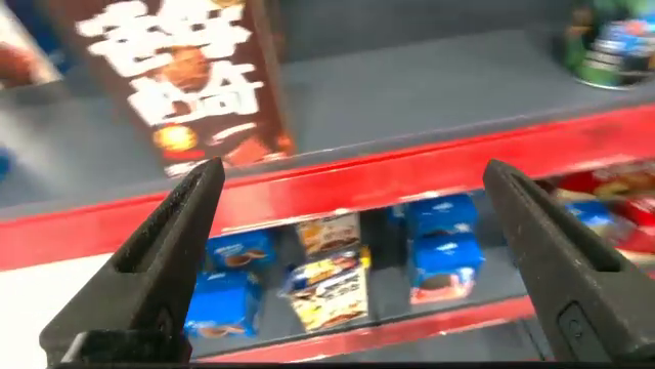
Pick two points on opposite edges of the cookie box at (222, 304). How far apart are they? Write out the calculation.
Real size ≈ 10.1 cm
Opposite edges: (222, 272), (222, 336)
Apparent size = 336 - 272 = 64 px
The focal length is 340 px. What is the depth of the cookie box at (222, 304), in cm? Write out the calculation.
Depth = focal length * real size / apparent size = 340 * 10.1 / 64 = 53.7 cm
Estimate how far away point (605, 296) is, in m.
0.070
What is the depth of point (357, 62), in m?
0.302
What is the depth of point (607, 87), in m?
0.249
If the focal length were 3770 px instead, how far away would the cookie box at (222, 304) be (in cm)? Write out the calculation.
Depth = focal length * real size / apparent size = 3770 * 10.1 / 64 = 595.0 cm
